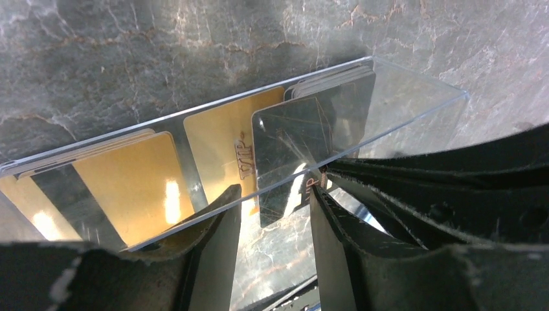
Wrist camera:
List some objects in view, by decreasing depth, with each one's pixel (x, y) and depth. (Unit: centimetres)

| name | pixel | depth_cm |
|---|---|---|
| gold card | [220, 138] | 14.0 |
| gold card | [140, 186] | 12.8 |
| clear acrylic box | [131, 188] | 12.6 |
| gold card | [24, 194] | 10.6 |

